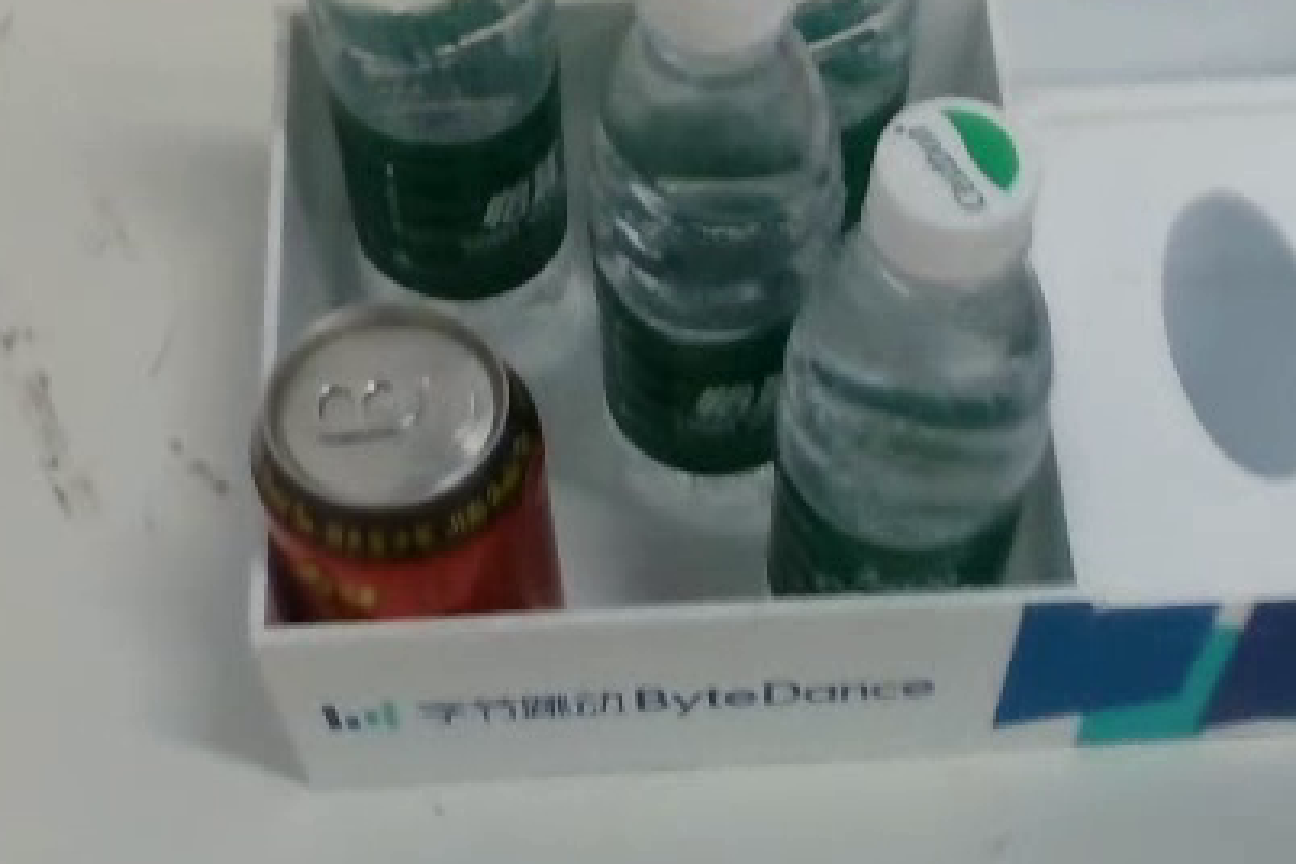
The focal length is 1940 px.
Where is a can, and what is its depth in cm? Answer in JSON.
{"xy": [391, 488], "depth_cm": 41.4}
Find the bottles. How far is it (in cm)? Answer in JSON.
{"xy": [907, 356], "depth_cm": 39.0}
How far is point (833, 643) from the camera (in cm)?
45.6
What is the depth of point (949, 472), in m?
0.41
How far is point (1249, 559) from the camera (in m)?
0.46
